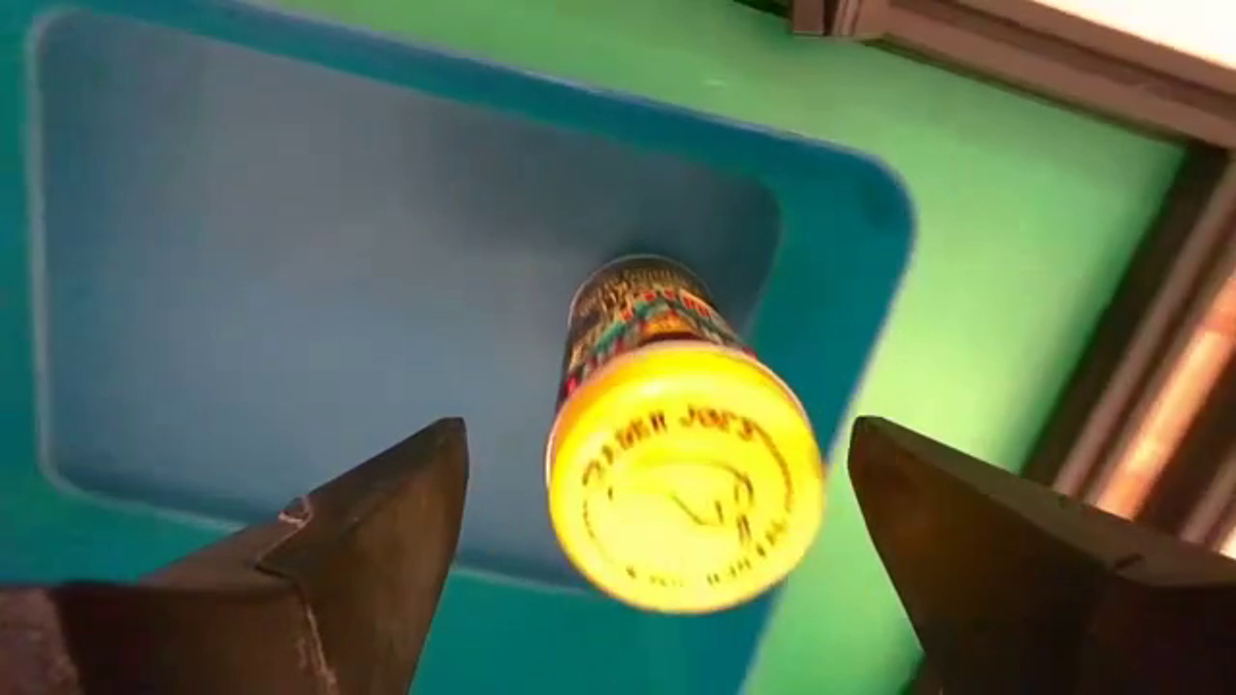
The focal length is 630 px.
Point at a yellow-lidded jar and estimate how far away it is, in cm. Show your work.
Position in the image: (684, 464)
Edge pixels: (551, 434), (812, 434)
Apparent span = 812 - 551 = 261 px
Physical span ≈ 4.6 cm
Distance = focal length × physical span / apparent span = 630 × 4.6 / 261 = 11.1 cm
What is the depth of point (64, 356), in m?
0.22
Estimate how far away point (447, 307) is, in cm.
21.4
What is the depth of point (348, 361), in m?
0.22
